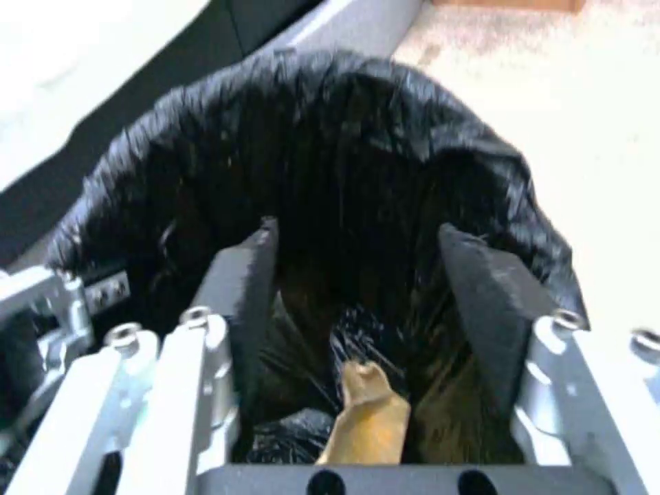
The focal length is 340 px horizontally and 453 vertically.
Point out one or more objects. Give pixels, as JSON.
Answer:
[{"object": "crumpled tan paper", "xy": [368, 419]}]

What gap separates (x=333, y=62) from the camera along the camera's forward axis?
0.21 meters

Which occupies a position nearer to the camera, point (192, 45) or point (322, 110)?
point (322, 110)

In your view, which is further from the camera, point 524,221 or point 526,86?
point 526,86

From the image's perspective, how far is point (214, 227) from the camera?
24.1cm

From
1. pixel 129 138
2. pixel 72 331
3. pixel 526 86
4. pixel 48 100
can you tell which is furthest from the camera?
pixel 526 86

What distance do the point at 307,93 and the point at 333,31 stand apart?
23.82 inches

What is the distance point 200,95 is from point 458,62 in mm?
825

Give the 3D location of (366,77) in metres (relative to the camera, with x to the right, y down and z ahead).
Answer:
(0.022, -0.078, 0.204)

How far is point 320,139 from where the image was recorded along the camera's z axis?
0.23m

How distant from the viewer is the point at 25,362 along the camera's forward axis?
0.14 meters

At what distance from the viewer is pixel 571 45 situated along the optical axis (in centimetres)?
80.2

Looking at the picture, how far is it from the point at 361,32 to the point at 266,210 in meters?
0.68

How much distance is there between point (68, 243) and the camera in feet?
0.53

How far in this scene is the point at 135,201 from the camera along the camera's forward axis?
0.19 m

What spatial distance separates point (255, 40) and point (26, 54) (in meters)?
0.38

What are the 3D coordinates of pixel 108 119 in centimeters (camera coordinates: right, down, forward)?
(-32.3, -14.0, 48.5)

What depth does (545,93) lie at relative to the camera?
2.381 ft
